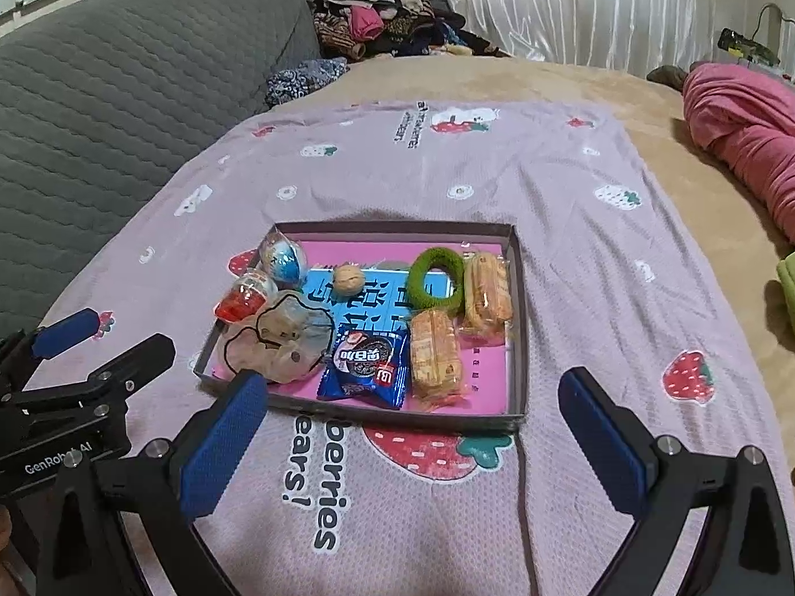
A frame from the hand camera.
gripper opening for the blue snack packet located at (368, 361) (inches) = 2.8
